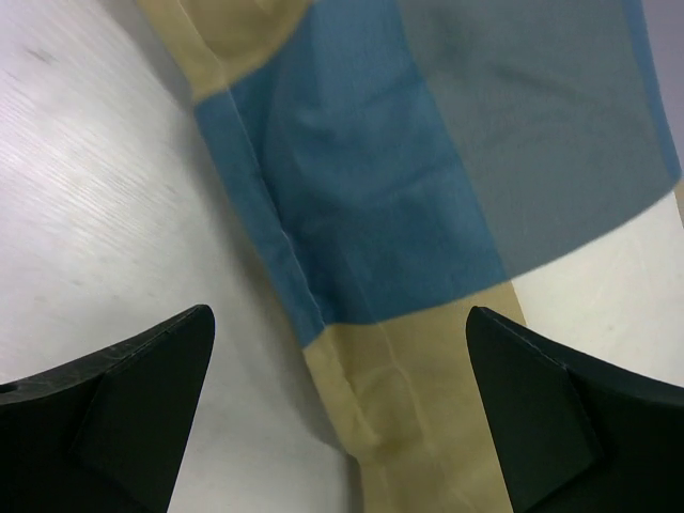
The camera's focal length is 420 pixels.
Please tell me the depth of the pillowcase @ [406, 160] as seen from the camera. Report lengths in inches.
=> That's 7.8 inches.
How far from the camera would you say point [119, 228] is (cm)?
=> 25.3 centimetres, roughly.
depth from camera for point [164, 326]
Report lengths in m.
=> 0.121 metres from the camera.
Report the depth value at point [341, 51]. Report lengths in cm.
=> It's about 19.0 centimetres away.
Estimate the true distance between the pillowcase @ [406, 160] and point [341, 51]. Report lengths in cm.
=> Straight line: 5.7 centimetres.
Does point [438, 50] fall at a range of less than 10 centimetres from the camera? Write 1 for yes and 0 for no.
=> 0
